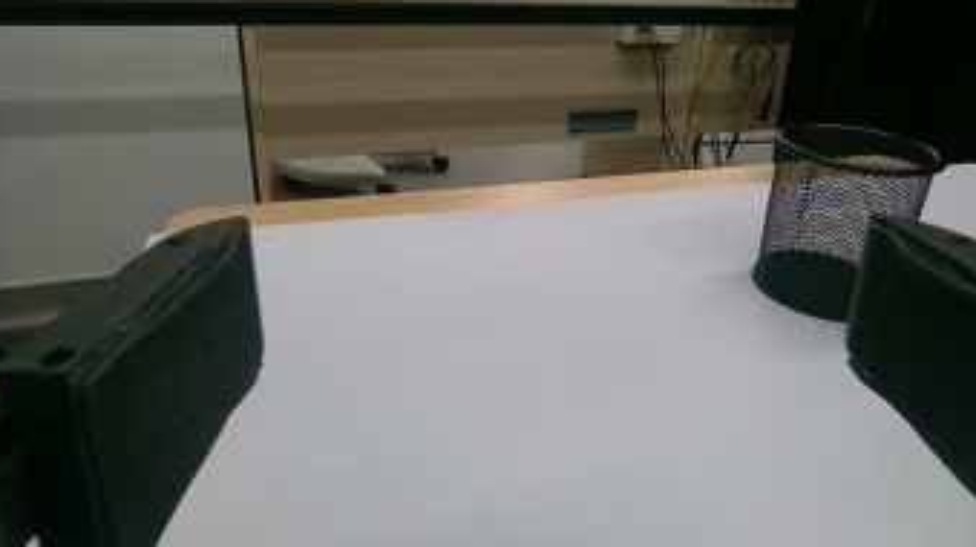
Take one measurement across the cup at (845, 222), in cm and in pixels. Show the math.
Real size ≈ 12.6 cm
Opposite edges: (826, 319), (864, 129)
Size in the image = √((864 − 826)² + (319 − 129)²) = 194 px
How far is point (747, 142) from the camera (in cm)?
189.1
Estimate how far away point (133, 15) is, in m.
1.001
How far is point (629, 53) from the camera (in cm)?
164.7
